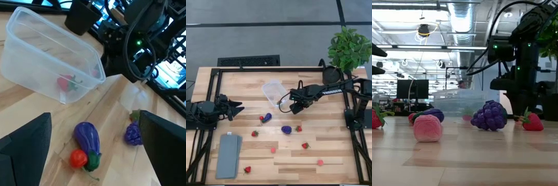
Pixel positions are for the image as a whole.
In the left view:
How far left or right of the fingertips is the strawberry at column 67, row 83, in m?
0.027m to the left
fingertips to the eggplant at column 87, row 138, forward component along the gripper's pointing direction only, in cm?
About 13.4cm
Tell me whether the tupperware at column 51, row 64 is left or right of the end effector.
Left
